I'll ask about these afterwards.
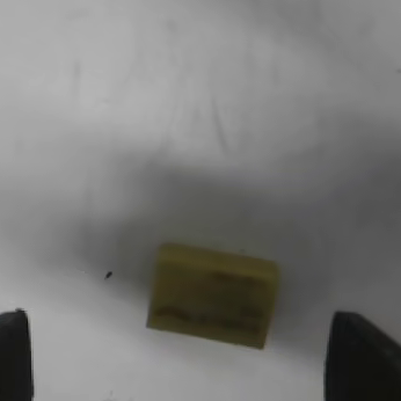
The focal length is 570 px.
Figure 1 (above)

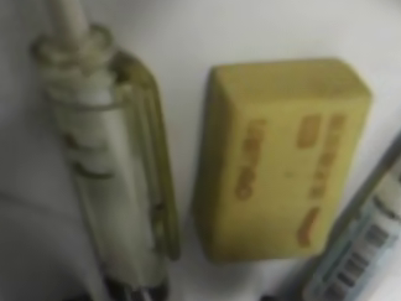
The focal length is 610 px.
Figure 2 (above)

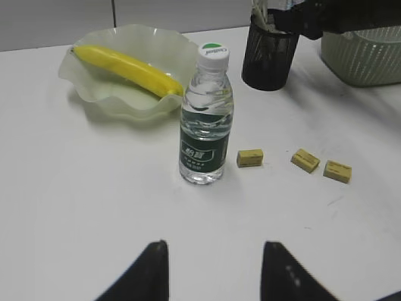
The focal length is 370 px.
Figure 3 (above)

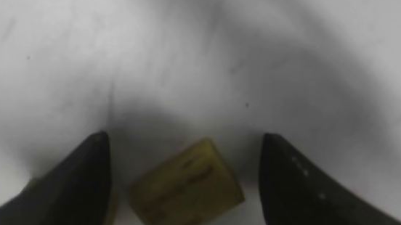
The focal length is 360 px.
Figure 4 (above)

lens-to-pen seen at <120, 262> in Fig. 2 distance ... 9.9 cm
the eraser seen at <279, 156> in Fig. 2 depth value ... 8.7 cm
